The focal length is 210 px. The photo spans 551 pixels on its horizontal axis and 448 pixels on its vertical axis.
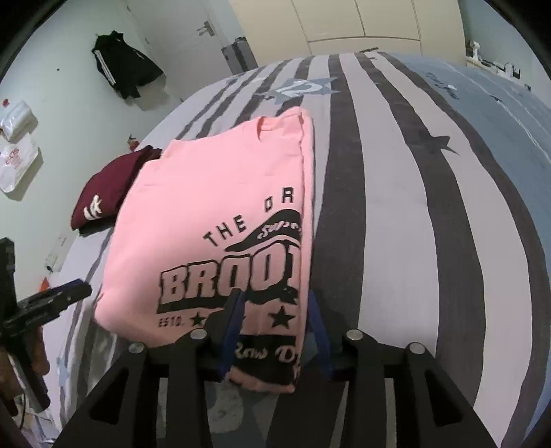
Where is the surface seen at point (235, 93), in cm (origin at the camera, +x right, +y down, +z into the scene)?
(-12.4, -43.8, 53.4)

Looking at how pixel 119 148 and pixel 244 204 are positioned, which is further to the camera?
pixel 119 148

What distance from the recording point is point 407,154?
0.633ft

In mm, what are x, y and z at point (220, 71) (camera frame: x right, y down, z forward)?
(-599, -1778, 1719)

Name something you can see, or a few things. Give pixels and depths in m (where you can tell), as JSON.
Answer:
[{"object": "folded maroon shirt", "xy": [103, 196], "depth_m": 0.316}, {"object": "folded pink T-shirt", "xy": [214, 192], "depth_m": 0.243}, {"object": "black garment", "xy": [124, 65]}, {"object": "striped bed", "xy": [395, 241], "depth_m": 0.146}]

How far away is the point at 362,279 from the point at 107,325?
0.837 ft

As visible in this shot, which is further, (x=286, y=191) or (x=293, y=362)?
(x=286, y=191)

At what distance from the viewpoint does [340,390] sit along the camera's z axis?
100 millimetres

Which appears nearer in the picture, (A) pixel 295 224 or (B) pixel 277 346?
(B) pixel 277 346

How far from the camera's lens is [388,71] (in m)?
0.369

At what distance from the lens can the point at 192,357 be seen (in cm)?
6.1

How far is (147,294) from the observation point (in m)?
0.177

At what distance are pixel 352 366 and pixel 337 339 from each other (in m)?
0.014

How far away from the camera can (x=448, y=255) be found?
0.122 m

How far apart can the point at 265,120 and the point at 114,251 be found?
30.6 cm

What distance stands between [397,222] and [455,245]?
0.186 ft

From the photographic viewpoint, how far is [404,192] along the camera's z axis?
0.168m

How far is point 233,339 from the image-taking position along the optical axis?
0.082m
